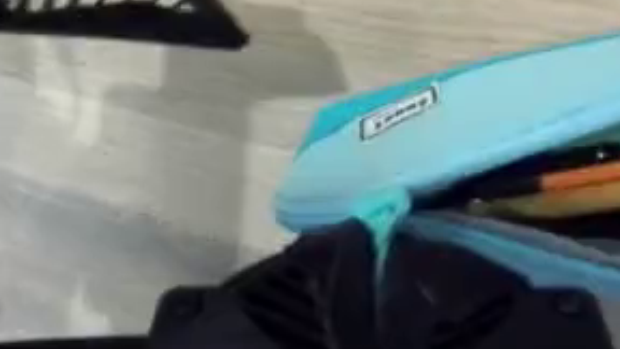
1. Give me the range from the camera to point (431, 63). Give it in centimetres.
33.8 centimetres
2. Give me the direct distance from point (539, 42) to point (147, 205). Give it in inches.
7.5 inches
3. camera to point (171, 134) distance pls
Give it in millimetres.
373 millimetres
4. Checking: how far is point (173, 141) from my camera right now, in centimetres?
37.2 centimetres
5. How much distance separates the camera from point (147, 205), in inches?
14.7 inches
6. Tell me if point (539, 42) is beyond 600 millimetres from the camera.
no
